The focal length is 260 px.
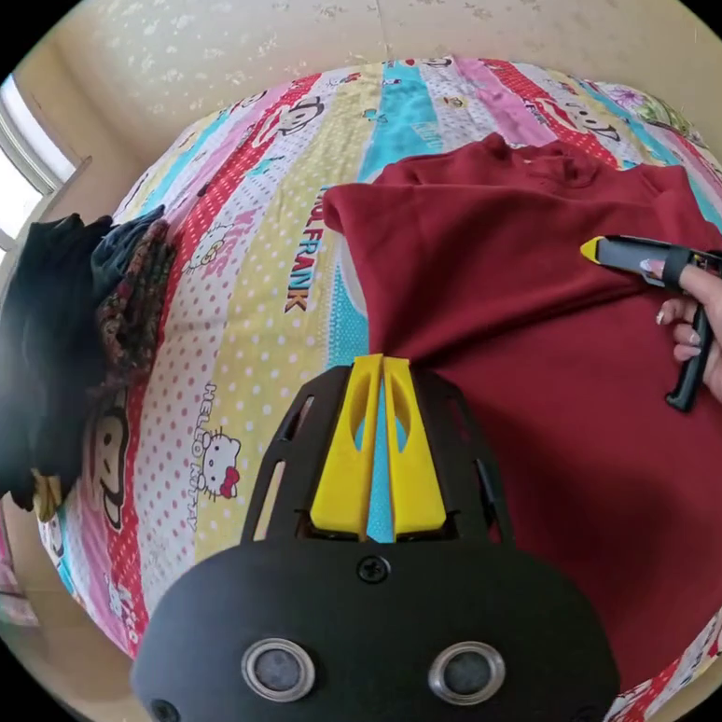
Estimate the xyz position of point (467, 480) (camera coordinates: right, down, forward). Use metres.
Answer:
(0.031, 0.035, 0.068)

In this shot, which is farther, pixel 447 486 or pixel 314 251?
pixel 314 251

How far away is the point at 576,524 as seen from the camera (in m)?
0.125

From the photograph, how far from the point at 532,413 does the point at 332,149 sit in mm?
440

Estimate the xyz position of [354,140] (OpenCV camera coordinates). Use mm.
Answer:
(-18, -351, 335)

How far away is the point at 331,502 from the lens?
66mm

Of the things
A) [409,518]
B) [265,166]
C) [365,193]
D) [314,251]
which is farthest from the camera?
[265,166]

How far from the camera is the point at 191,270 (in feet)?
0.989

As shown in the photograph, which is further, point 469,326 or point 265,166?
point 265,166

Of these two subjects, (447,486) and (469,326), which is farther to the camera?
(469,326)

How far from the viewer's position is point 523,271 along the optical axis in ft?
0.602

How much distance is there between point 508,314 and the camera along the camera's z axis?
17.4 centimetres

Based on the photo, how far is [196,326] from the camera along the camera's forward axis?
0.867ft

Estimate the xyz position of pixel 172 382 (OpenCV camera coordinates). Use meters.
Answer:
(-0.208, 0.023, 0.249)

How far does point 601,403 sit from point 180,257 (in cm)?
52.5

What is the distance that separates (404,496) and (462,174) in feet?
1.032

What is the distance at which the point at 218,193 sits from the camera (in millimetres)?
379

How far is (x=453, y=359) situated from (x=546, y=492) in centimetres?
11.9

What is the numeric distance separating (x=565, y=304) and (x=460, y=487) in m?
0.195

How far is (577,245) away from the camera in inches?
7.29

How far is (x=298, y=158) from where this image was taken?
34.8 cm

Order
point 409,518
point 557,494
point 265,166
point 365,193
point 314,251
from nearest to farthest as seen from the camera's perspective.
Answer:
point 409,518, point 557,494, point 365,193, point 314,251, point 265,166

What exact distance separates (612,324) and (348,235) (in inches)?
9.41
